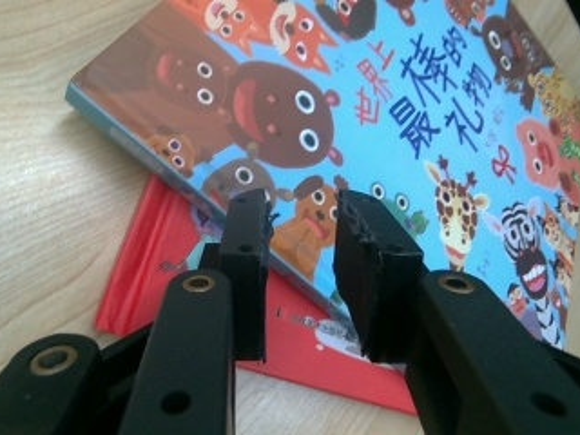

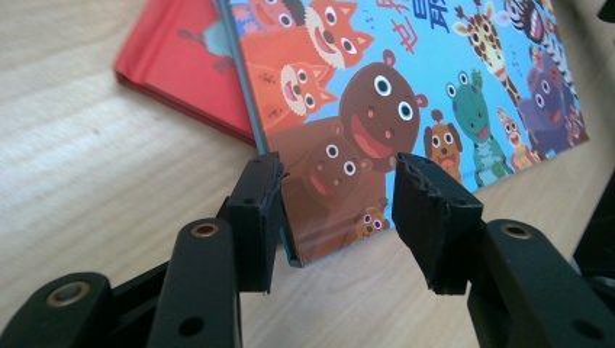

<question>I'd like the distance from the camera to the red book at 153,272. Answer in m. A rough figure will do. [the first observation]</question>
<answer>0.12 m</answer>
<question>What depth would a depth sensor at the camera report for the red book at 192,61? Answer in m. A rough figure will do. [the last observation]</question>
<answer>0.11 m</answer>
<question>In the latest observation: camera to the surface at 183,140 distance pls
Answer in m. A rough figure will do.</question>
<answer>0.12 m</answer>
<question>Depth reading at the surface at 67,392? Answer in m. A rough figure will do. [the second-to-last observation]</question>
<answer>0.05 m</answer>
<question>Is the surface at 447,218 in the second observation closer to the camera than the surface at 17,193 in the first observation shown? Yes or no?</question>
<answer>Yes</answer>
